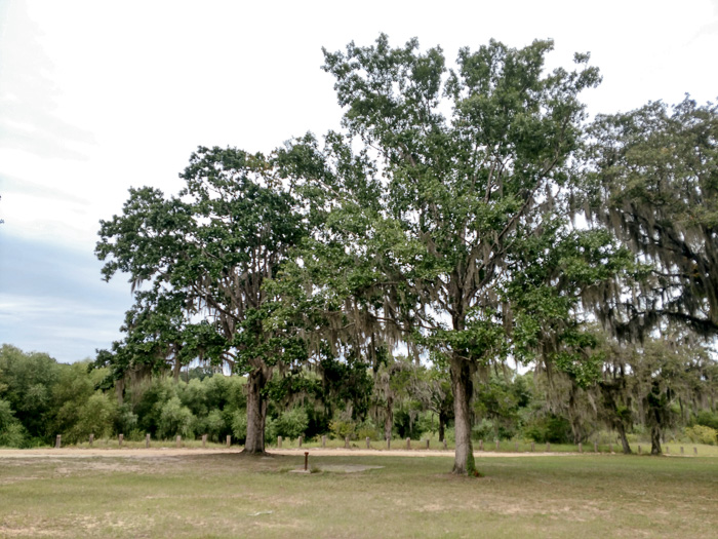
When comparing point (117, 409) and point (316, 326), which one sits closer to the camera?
point (316, 326)

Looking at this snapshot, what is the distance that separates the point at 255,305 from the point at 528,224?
10646 mm

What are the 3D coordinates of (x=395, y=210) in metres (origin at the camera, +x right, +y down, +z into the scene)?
(1.10, -1.76, 14.91)

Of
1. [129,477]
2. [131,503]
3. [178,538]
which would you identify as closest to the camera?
[178,538]

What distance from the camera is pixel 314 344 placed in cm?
1590

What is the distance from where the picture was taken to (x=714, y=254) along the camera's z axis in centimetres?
1406

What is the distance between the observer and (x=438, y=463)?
18.4m

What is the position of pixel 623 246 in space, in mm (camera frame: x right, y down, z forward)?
(7000, -598, 13094)

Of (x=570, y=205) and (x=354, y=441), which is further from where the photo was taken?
(x=354, y=441)

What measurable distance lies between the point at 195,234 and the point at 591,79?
1430cm

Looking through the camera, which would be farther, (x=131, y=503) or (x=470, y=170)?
(x=470, y=170)

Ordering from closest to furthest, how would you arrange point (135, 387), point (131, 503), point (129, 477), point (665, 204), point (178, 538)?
point (178, 538) < point (131, 503) < point (129, 477) < point (665, 204) < point (135, 387)

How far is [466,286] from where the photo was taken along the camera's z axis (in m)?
14.2

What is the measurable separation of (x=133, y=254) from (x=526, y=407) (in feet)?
108

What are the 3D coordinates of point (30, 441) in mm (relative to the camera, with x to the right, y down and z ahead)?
(-19243, 10087, 28922)

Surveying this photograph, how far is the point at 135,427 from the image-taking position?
36.2 meters

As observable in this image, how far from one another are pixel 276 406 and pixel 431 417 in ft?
76.4

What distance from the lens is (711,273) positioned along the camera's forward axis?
14.3m

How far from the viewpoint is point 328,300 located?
1346cm

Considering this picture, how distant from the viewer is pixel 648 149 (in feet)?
47.0

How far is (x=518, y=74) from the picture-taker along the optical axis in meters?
14.4

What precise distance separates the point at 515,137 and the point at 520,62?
2364 millimetres

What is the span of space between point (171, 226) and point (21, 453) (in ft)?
35.7
